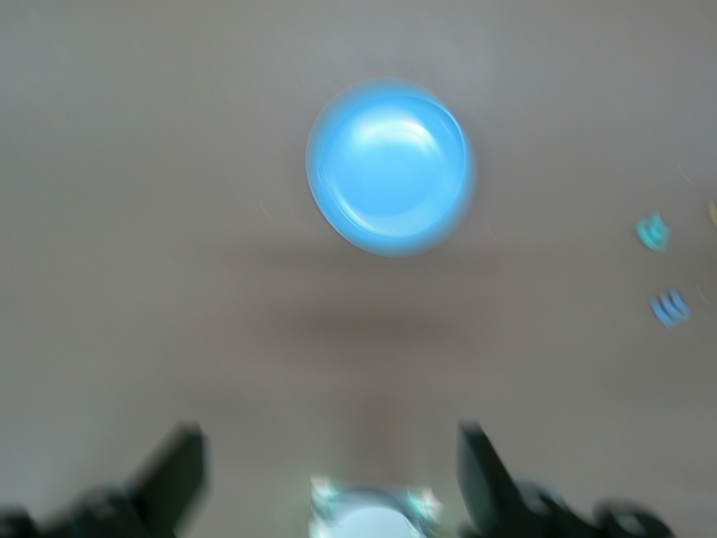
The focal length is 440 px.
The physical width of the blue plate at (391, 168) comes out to 199 millimeters.
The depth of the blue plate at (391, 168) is 551 millimeters.
